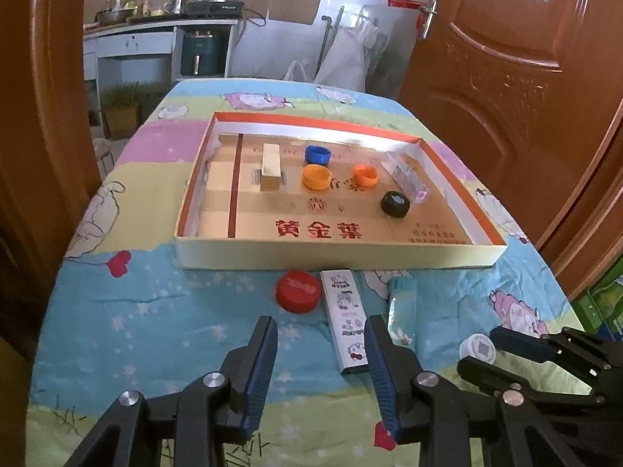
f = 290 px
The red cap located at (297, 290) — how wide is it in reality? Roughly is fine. Maybe 30 mm.
